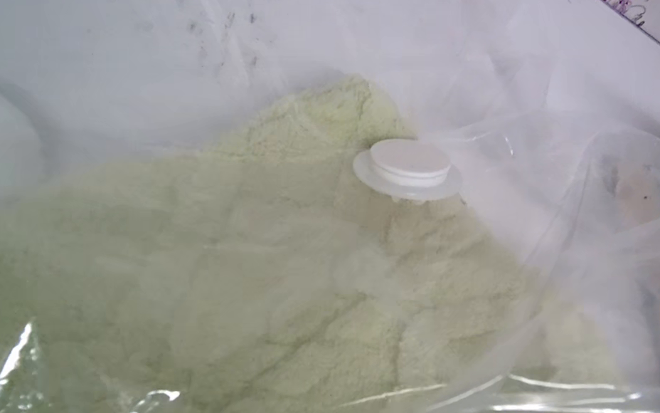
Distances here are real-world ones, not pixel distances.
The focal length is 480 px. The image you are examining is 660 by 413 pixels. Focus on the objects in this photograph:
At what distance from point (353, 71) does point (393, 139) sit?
0.151ft

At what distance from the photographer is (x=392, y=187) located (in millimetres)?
240

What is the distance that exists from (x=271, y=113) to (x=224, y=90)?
24 millimetres

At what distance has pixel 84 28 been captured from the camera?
0.805 ft

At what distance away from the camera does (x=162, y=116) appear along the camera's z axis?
238 millimetres

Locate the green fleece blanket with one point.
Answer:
(87, 347)

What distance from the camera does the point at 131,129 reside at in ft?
0.76

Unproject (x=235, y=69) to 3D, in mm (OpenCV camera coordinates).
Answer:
(-44, -61, 262)

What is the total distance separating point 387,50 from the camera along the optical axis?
0.31m

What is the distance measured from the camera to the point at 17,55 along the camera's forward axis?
0.23 m

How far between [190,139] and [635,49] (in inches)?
17.34

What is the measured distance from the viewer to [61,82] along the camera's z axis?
0.23 m

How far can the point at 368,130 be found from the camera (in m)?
0.27

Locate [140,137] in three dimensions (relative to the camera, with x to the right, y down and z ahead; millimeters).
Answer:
(-81, -26, 233)

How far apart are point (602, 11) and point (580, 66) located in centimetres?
10.6
